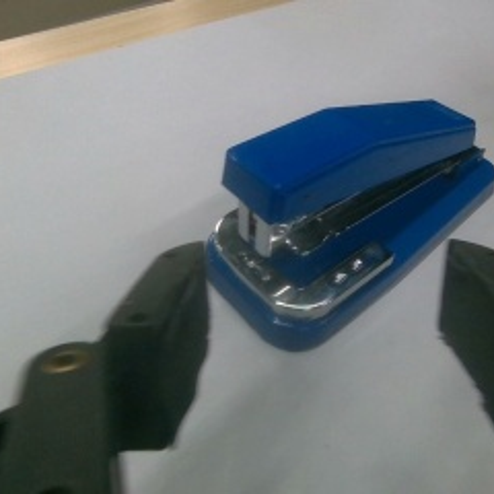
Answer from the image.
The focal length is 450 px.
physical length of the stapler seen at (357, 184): 11.3 centimeters
